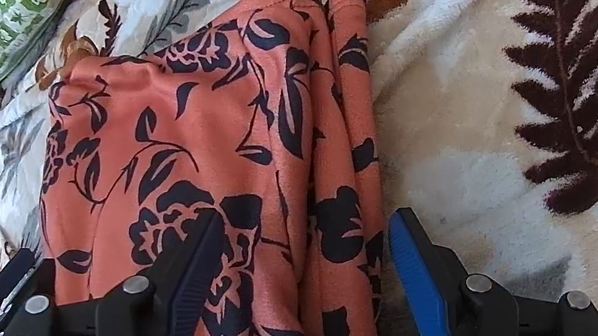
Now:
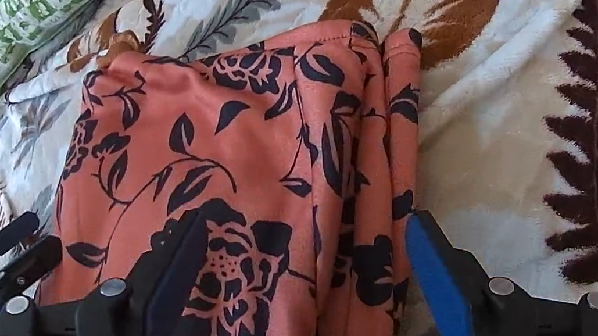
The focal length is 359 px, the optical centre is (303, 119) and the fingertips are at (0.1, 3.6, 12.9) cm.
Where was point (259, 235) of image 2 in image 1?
[230, 211]
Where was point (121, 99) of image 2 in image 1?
[87, 105]
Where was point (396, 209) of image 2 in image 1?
[357, 159]
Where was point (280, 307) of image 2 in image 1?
[259, 277]
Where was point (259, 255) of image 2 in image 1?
[234, 231]
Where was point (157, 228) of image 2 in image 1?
[132, 220]
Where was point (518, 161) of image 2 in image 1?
[482, 97]
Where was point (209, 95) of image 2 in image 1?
[167, 84]
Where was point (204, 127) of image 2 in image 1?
[166, 114]
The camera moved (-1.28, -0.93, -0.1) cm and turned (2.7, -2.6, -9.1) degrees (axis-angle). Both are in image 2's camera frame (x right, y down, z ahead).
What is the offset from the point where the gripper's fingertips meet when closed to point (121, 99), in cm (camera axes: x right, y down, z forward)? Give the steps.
In image 1: (87, 105)
Lens distortion: too large to triangulate
Estimated depth ≈ 23.1 cm
Right of the camera ≈ -13.0 cm
Down from the camera ≈ -1.4 cm
From the fingertips = (right, down, depth) - fingertips = (-13.0, -1.4, 23.1) - (0.1, 3.6, 12.9) = (-13.1, -5.0, 10.2) cm
Is that point where the fingertips would close? no
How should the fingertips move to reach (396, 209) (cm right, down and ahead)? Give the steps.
In image 1: (357, 159)
Lens distortion: too large to triangulate
Estimated depth ≈ 13.7 cm
Right of the camera ≈ 3.7 cm
Down from the camera ≈ 3.6 cm
From the fingertips = (right, down, depth) - fingertips = (3.7, 3.6, 13.7) - (0.1, 3.6, 12.9) = (3.6, 0.0, 0.8) cm
Is that point where the fingertips would close? maybe
